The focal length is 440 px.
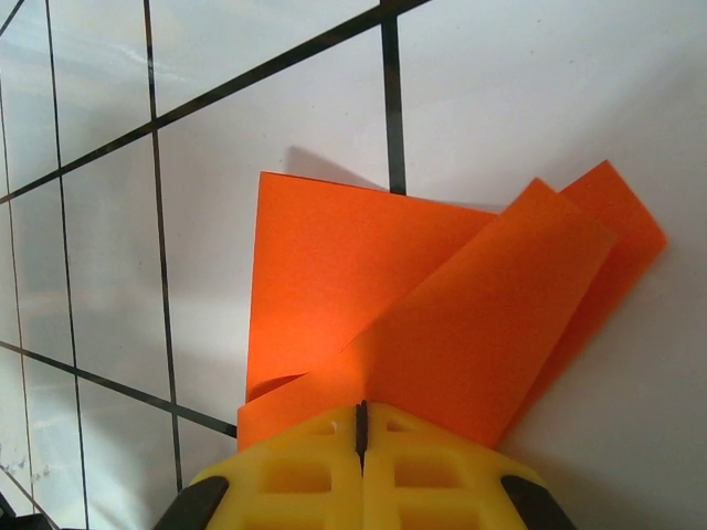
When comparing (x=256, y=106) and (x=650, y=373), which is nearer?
(x=650, y=373)

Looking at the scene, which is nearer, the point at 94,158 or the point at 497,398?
the point at 497,398

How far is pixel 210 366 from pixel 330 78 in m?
0.092

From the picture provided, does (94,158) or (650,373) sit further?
(94,158)

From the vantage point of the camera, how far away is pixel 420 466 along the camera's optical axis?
0.234 feet

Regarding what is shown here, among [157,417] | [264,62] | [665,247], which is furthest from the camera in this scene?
[157,417]

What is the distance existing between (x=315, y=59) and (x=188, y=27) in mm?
60

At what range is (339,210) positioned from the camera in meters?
0.093

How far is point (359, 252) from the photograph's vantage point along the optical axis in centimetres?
9.0

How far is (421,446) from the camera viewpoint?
0.235 feet

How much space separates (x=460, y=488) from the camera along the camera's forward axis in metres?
0.064

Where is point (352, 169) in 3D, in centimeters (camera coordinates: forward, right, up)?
(9.6, 0.0, 2.2)

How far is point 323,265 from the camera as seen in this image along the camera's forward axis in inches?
3.78

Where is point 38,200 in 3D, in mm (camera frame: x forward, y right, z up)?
(240, -175, 39)

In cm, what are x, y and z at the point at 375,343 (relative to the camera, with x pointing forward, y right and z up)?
(8.8, 0.4, -1.5)

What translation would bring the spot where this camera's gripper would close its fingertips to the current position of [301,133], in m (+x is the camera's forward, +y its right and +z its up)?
(0.012, -0.015, 0.067)

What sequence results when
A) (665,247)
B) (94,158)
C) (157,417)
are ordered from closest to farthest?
1. (665,247)
2. (157,417)
3. (94,158)

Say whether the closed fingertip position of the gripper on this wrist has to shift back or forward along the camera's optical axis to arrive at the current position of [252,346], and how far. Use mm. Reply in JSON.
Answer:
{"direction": "forward", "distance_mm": 21}

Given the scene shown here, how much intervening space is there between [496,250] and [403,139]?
3.1 centimetres

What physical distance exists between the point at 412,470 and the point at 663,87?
68 mm

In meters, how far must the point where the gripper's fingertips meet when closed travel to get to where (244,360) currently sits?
0.047

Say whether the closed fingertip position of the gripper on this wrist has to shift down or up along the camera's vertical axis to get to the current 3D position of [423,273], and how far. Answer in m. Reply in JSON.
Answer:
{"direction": "up", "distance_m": 0.034}

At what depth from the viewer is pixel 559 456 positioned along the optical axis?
0.071 m

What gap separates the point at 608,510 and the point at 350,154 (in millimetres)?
80

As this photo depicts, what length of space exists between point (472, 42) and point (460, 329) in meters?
0.051

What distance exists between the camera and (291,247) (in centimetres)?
10.1

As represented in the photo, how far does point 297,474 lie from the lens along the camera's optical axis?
7.2 centimetres
